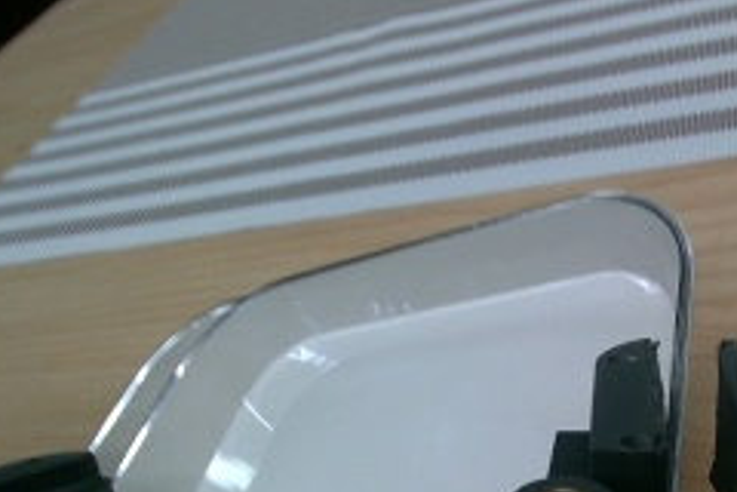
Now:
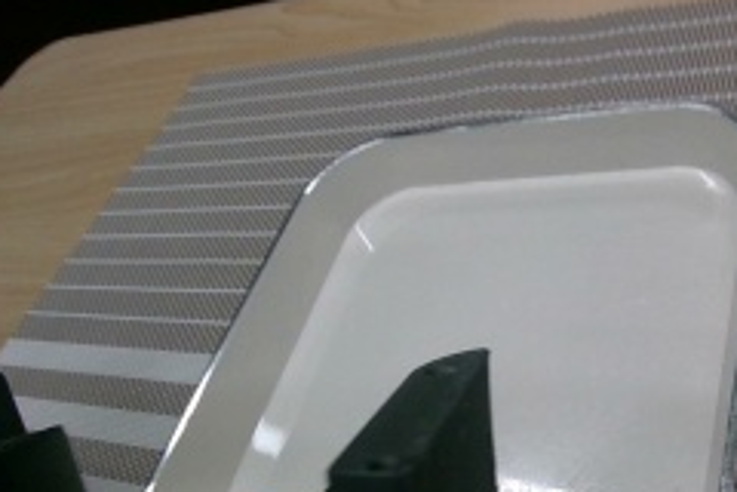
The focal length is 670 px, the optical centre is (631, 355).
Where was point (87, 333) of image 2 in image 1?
[141, 81]
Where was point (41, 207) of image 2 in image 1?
[93, 51]
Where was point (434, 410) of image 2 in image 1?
on the gripper
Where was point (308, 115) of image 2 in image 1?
out of view
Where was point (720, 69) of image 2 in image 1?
out of view
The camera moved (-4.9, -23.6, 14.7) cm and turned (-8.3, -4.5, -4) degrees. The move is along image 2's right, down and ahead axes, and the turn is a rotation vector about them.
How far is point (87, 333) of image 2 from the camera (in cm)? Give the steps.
Same point in image 1: (141, 81)
Lens distortion: small
Without the rotation = (141, 81) rotated by (8.3, 4.5, 4) degrees = (208, -55)
Disparity in y = -55 - 333 = -388 px
Pixels from centre = -55 - 355 = -410 px
Depth = (focal length * move down - pixels from centre * move ahead) / disparity = (670 * (-23.6) - (-410) * 14.7) / (-388) = (-15812 - (-6027)) / (-388) = -9785 / (-388) = 25.2 cm
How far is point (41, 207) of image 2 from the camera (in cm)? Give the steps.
Same point in image 1: (93, 51)
Lens distortion: small
Without the rotation = (93, 51) rotated by (8.3, 4.5, 4) degrees = (161, -90)
Disparity in y = -90 - 207 = -297 px
Pixels from centre = -90 - 355 = -445 px
Depth = (focal length * move down - pixels from centre * move ahead) / disparity = (670 * (-23.6) - (-445) * 14.7) / (-297) = (-15812 - (-6541.5)) / (-297) = -9270.5 / (-297) = 31.2 cm
